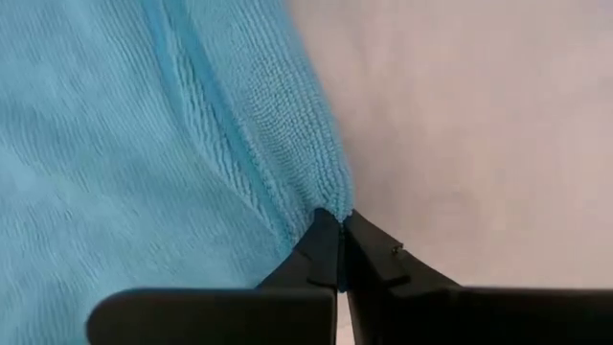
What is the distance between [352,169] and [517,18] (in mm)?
86

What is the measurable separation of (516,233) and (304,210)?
85 millimetres

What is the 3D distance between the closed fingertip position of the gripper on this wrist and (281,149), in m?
0.036

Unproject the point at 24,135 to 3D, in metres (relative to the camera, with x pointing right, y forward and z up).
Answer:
(-0.119, 0.128, 0.017)

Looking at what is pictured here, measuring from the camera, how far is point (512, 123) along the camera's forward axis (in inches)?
4.73

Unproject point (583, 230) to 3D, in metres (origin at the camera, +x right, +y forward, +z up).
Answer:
(0.106, 0.119, -0.021)

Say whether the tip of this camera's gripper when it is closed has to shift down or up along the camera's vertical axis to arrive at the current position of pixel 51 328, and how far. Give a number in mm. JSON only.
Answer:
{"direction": "down", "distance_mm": 51}

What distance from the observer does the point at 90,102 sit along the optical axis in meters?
0.125

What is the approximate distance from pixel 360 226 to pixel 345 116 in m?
0.053

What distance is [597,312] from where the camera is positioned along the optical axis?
0.114 feet

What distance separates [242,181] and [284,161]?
1.9cm

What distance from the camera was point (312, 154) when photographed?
4.42 inches

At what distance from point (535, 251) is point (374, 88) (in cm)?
9.0

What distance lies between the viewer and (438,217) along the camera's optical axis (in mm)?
124

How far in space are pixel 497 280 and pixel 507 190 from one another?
0.036m

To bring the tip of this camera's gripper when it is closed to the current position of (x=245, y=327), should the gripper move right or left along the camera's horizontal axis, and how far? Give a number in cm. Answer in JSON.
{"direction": "left", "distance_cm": 1.8}

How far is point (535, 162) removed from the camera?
0.393 feet

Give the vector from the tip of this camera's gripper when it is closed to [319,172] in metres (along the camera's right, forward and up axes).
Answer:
(-0.006, 0.002, 0.020)

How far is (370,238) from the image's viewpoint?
0.082 meters

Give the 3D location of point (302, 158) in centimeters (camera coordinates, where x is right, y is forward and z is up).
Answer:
(-0.3, 11.3, 0.6)

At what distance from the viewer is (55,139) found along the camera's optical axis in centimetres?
12.8

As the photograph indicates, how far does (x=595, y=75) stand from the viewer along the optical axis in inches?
4.60
